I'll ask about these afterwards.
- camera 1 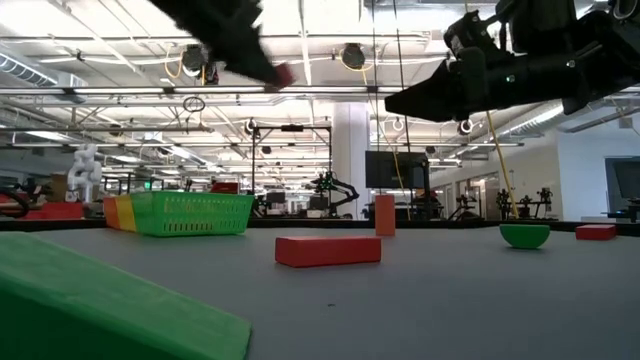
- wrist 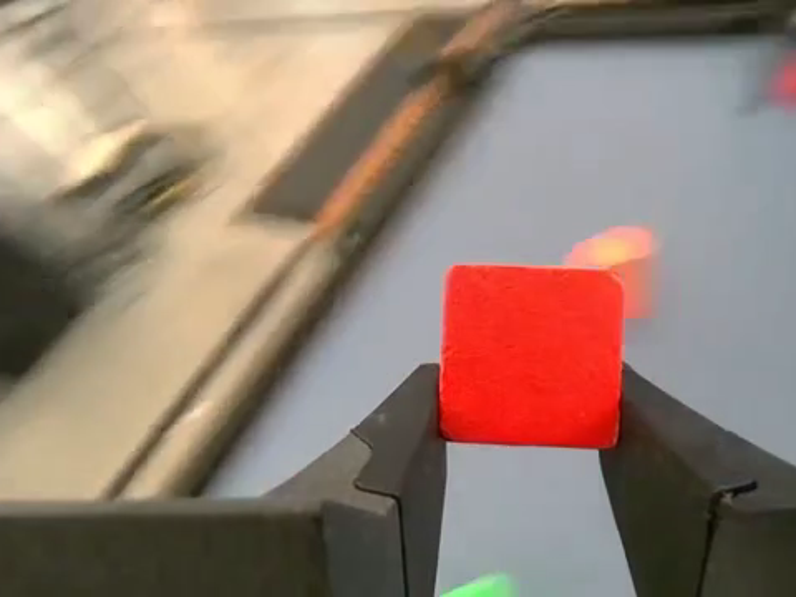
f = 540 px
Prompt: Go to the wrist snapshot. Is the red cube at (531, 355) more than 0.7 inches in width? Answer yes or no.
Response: yes

